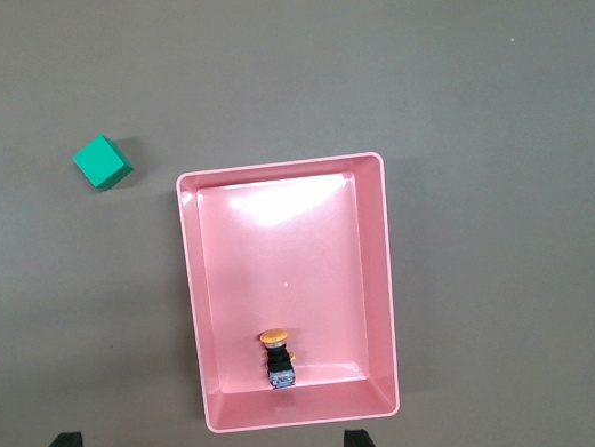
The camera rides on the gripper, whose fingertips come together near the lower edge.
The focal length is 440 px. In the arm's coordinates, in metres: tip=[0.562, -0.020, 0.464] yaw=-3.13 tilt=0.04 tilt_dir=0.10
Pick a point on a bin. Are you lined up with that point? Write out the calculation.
Bin: pixel (378, 287)
Spot straight below the gripper: (246, 278)
Gap right in the picture ≈ 0.171 m
Gap up in the picture ≈ -0.005 m
Picture right, in the arm's axes = (cos(yaw), sin(yaw)) = (cos(-3.13), sin(-3.13)) = (-1.000, -0.012)
Picture up, in the arm's axes = (-sin(yaw), cos(yaw)) = (0.012, -1.000)
Move = gap right * picture right + gap up * picture up = 0.171 * (-1.000, -0.012) + (-0.005) * (0.012, -1.000) = (-0.171, 0.003) m
Target = tip + move = (0.562, -0.020) + (-0.171, 0.003) = (0.391, -0.017) m
Distance to move = sqrt((-0.171)^2 + 0.003^2) = 0.171 m
Lined up (within 0.02 m)? 0.171 >= 0.02, so no
